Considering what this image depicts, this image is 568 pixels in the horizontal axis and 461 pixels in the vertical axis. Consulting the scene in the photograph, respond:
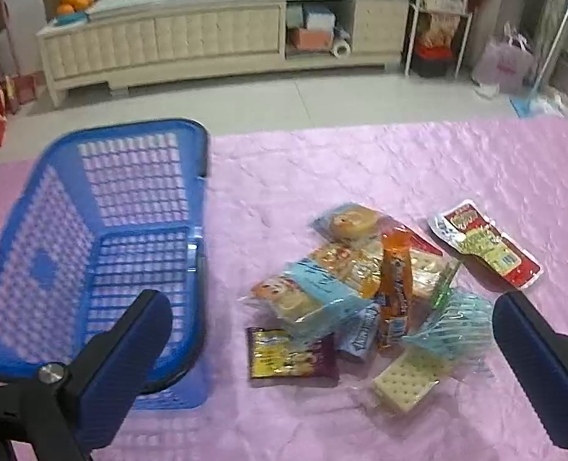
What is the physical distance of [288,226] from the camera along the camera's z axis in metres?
0.436

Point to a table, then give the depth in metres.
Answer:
(541,186), 0.472 metres

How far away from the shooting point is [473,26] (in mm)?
1522

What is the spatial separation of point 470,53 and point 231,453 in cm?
199.0

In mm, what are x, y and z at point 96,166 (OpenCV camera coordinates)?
(-204, -62, 371)

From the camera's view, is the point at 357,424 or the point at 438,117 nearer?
the point at 357,424

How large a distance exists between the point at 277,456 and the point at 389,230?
26.3 centimetres

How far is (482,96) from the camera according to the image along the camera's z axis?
1.566 m

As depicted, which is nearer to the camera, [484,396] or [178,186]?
[484,396]

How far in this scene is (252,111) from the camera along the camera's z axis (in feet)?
4.720

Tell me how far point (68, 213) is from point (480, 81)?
1.887 m

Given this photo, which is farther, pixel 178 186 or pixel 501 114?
pixel 501 114

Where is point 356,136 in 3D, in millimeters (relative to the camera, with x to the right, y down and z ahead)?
(110, -143, 557)

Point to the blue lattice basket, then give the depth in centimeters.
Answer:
[102, 236], 42.2 centimeters

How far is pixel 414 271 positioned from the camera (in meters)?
0.356

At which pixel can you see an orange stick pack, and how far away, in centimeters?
[396, 291], 30.9 centimeters

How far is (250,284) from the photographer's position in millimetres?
382

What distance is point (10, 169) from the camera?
0.512 metres

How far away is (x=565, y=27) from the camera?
1304 mm

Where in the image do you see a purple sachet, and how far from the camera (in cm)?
[291,353], 32.1 cm

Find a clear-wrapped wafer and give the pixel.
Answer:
(408, 378)

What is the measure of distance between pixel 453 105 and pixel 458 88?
21.4 centimetres
